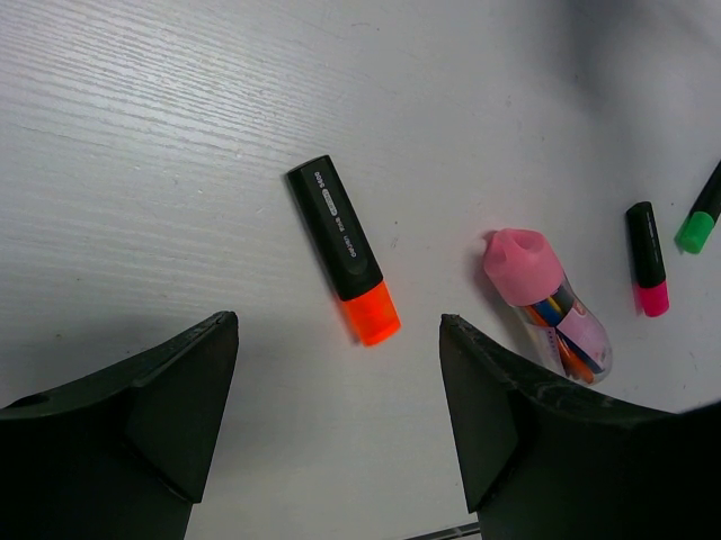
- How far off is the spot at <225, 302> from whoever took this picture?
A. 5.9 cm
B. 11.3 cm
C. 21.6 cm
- C
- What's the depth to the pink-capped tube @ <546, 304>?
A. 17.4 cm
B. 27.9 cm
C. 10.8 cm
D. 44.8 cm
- B
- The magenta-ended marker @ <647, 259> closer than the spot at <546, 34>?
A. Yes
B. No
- B
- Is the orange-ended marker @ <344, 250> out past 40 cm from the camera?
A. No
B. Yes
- A
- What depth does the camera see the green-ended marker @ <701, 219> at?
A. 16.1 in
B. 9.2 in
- A
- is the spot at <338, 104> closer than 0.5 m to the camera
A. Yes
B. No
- A
